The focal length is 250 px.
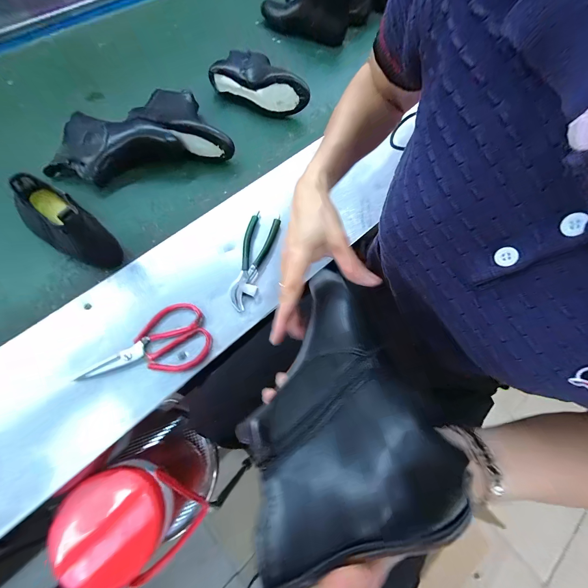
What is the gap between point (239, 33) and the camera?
1007 millimetres

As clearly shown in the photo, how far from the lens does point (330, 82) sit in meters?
0.77

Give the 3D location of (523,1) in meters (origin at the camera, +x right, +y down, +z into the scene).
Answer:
(0.109, -0.139, 0.121)

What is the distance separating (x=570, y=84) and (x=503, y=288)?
0.11 metres

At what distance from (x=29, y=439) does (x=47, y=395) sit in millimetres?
59

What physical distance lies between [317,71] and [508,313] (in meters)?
0.90

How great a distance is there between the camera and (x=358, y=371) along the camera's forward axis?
0.21 meters

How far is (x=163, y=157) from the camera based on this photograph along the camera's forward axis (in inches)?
21.16

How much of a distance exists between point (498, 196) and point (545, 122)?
3.9 centimetres

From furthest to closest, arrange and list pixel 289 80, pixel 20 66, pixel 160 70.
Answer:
pixel 160 70, pixel 20 66, pixel 289 80

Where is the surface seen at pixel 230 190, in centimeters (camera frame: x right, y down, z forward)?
(-13.4, -21.9, 53.9)

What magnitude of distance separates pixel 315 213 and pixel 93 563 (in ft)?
1.74

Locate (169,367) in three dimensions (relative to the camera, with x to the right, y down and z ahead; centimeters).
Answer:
(-19.2, 11.4, 39.2)

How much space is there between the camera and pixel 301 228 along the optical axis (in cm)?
26.1

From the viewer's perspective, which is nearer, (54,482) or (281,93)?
(54,482)

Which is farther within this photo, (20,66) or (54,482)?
(20,66)

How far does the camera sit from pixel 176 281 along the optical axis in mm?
444

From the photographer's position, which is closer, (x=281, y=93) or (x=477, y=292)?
(x=477, y=292)

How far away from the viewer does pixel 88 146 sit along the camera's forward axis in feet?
1.70

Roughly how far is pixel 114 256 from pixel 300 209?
1.290ft

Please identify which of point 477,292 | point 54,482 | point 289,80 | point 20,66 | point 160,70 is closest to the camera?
point 477,292

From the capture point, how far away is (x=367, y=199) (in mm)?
514

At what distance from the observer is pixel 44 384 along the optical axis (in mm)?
380
